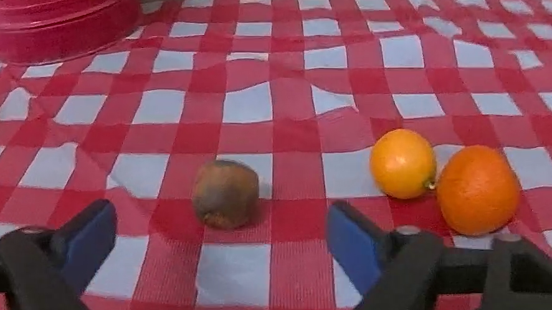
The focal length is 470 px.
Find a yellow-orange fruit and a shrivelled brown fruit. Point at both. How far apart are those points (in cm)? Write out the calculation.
Yellow-orange fruit: at (403, 162), depth ~ 19.3 cm
Shrivelled brown fruit: at (227, 193), depth ~ 18.8 cm
Difference in the image plane ~ 7.9 cm
Depth difference = 19.3 - 18.8 = 0.5 cm
Distance = sqrt(difference in the image plane**2 + depth difference**2) = sqrt(7.9**2 + 0.5**2) = 7.9 cm
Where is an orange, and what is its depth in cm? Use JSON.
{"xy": [479, 190], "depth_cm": 16.5}
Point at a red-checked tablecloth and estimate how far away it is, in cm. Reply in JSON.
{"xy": [297, 74], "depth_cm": 29.9}
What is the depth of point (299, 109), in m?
0.27
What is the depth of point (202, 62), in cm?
33.3
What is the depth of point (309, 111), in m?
0.27
